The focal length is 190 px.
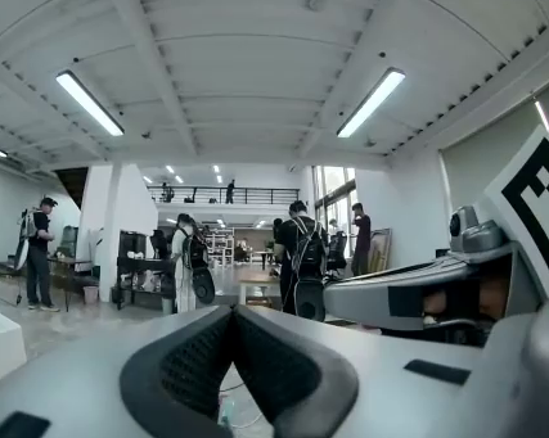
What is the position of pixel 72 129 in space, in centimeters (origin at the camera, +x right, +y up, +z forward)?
(-315.3, 148.3, 188.6)

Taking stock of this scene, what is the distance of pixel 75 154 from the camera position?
8.778 ft

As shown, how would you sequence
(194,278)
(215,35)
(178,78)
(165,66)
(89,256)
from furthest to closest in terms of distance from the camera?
(89,256)
(194,278)
(178,78)
(165,66)
(215,35)

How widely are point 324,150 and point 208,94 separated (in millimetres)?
2439

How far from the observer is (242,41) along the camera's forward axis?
1.407 m

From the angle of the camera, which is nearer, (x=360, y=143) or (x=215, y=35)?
(x=215, y=35)

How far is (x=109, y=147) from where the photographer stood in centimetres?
280.5

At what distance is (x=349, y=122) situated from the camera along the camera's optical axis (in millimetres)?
2256

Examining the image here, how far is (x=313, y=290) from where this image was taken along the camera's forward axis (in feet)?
6.112

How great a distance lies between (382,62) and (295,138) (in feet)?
6.040

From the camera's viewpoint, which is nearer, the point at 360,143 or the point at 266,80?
the point at 266,80

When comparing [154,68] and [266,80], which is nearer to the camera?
[154,68]

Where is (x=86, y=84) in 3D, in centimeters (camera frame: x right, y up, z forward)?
(-212.5, 164.3, 132.0)

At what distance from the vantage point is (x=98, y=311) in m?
2.031

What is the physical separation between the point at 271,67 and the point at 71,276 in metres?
4.916

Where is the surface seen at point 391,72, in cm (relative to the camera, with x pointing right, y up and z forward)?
(112.3, 128.8, 144.0)

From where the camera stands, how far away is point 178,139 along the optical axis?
296.8 centimetres

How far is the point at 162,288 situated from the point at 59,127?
3.071m

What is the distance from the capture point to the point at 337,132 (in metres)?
2.518

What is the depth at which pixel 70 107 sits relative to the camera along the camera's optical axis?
1535 millimetres

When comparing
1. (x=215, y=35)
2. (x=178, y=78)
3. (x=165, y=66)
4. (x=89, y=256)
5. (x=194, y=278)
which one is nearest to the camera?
(x=215, y=35)

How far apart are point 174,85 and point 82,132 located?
210.8 centimetres

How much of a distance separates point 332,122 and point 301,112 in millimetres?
554
